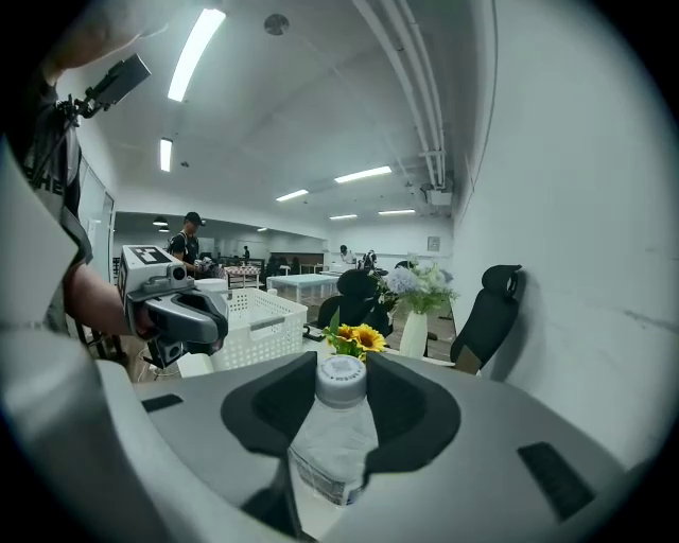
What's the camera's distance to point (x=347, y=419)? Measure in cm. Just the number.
28.6
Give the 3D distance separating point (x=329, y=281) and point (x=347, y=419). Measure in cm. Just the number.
266.6
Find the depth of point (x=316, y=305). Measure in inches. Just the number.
152.0
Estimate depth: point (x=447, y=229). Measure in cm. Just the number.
534.6
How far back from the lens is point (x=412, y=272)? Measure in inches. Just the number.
14.0
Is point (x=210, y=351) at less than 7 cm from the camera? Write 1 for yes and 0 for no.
0
